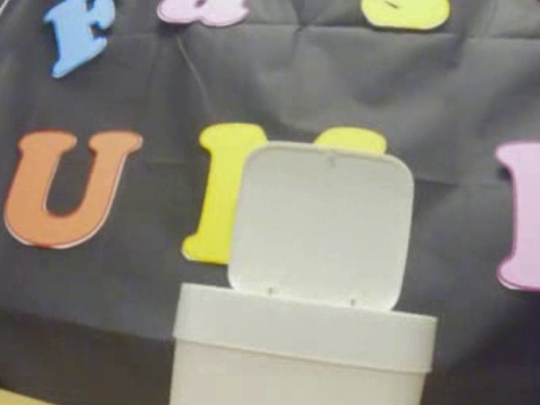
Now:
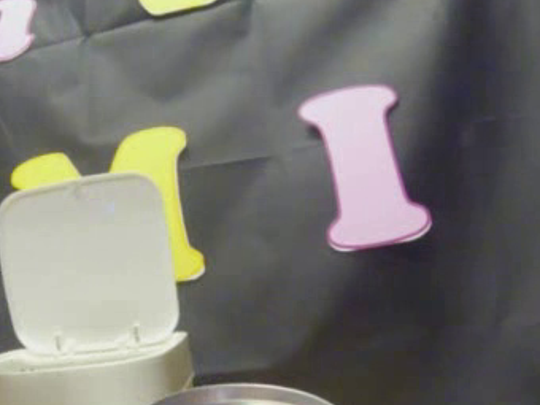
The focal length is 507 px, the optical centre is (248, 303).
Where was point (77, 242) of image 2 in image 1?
[318, 204]
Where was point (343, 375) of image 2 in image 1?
[474, 402]
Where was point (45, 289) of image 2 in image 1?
[272, 239]
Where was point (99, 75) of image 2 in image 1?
[308, 65]
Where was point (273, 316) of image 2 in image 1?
hidden
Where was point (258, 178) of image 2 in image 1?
[441, 202]
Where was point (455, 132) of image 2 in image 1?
out of view
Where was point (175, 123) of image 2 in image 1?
[376, 129]
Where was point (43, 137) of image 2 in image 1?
[242, 107]
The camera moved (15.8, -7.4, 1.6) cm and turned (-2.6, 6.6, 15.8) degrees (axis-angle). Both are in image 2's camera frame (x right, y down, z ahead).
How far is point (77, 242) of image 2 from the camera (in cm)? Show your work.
Same point in image 1: (318, 204)
Lens distortion: too large to triangulate
Depth: about 51.2 cm
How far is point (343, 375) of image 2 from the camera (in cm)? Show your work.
Same point in image 1: (474, 402)
Lens distortion: too large to triangulate
Depth: about 80.5 cm
